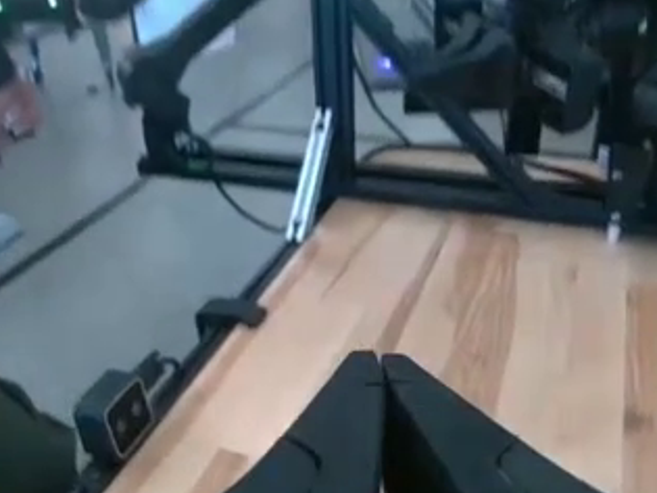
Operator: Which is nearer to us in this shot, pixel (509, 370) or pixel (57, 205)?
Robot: Pixel (509, 370).
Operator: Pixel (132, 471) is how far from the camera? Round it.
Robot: About 46 cm.
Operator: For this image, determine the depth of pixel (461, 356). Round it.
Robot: About 56 cm.
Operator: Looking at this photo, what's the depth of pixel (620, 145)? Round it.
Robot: About 71 cm.
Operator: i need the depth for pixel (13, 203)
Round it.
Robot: About 287 cm.
